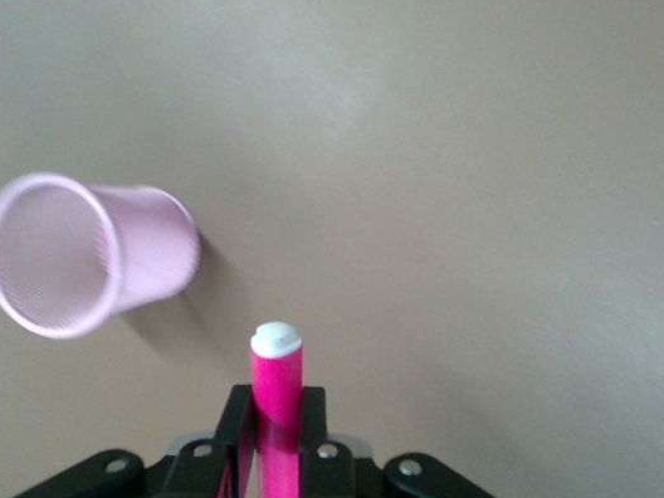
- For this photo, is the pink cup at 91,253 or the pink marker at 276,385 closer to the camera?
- The pink marker
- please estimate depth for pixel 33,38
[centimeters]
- About 35.7 cm
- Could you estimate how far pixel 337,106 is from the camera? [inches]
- About 12.5 in
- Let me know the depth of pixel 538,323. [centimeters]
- About 30.5 cm
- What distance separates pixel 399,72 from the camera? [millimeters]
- About 307 mm
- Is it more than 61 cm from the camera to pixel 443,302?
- No
